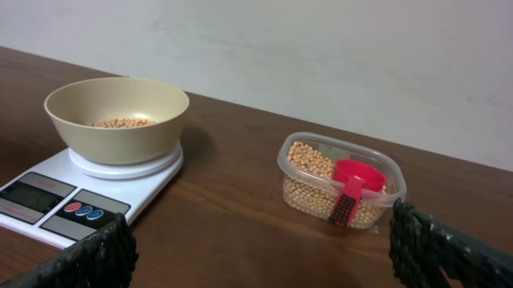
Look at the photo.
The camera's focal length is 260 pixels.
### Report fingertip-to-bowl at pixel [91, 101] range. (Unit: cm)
Approximately 37.2 cm.

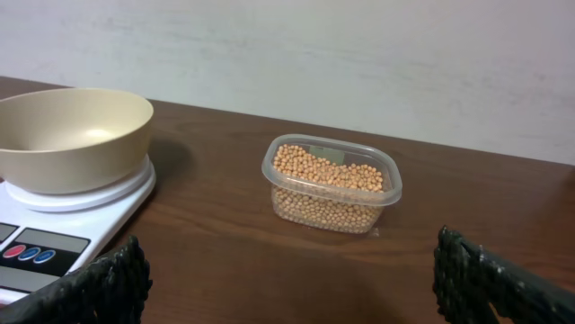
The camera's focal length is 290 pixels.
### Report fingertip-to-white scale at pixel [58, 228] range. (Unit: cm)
Approximately 28.6 cm.

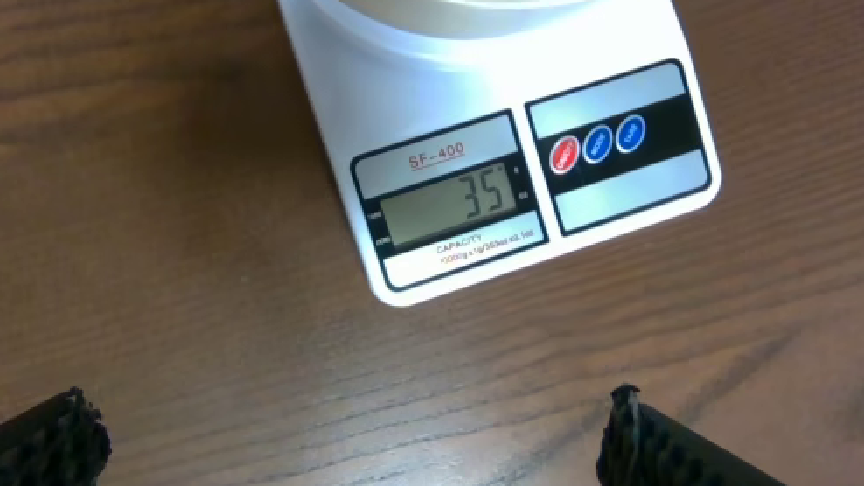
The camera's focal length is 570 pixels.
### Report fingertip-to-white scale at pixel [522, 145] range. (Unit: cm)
Approximately 16.0 cm.

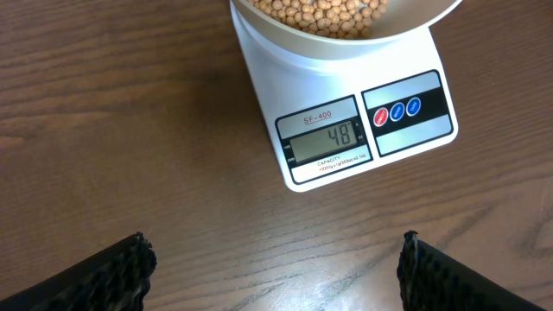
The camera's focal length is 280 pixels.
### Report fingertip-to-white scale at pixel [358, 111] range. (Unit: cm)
Approximately 15.9 cm.

